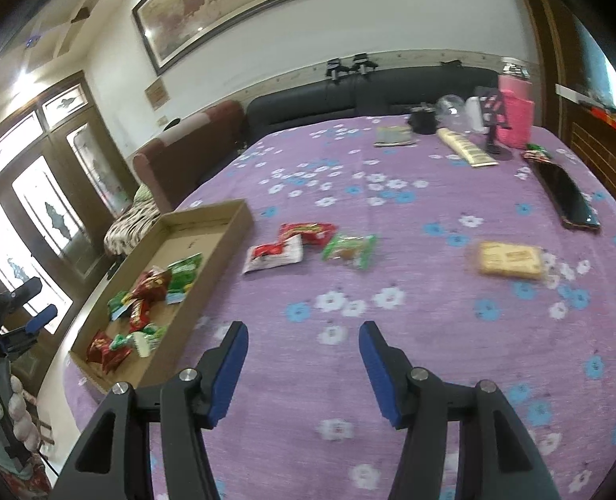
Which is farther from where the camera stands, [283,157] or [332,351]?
[283,157]

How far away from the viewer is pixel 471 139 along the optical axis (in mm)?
365

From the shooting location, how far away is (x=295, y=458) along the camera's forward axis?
0.114 m

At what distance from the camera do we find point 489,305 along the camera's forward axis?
0.152 m

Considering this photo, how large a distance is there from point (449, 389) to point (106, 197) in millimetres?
3400

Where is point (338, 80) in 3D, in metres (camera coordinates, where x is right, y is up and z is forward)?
(0.183, 1.025, 1.211)

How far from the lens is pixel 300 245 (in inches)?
9.64

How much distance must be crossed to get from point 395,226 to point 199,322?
23.1cm

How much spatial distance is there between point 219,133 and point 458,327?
1.735 metres

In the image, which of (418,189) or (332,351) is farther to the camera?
(418,189)

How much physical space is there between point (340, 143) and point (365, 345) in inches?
18.85

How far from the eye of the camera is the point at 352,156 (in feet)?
1.377

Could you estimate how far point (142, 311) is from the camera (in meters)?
0.239

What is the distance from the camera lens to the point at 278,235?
0.300 metres

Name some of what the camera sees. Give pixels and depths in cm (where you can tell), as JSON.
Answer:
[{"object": "green packet", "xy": [349, 247], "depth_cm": 22.7}, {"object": "pink box", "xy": [516, 112]}, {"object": "black phone", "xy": [568, 197]}, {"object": "shallow cardboard tray", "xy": [229, 235], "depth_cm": 28.3}, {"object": "long yellow pack", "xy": [466, 146], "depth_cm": 31.5}, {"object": "dark cup", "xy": [422, 120], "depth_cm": 41.5}]

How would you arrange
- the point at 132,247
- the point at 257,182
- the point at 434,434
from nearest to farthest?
the point at 434,434 → the point at 257,182 → the point at 132,247

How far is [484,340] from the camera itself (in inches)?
5.30

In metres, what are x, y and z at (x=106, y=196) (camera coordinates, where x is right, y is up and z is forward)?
(-2.485, 0.707, 2.207)
